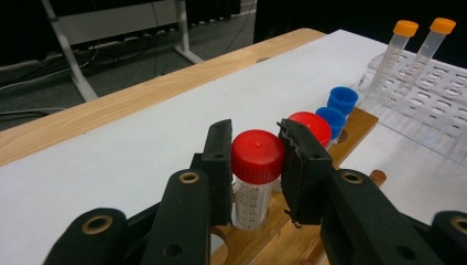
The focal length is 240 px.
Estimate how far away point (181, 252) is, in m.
0.048
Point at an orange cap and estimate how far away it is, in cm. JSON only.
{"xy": [443, 24], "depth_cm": 27.2}
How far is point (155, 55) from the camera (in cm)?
182.5
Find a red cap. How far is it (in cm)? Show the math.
Location: (257, 146)
Edge pixels: (257, 129), (257, 183)
Span in pixels = 183 − 129 = 54 px
Physical span ≈ 2.1 cm
Distance = focal length × physical span ÷ span in pixels = 240 × 2.1 ÷ 54 = 9.3 cm
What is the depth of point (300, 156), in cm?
7.5
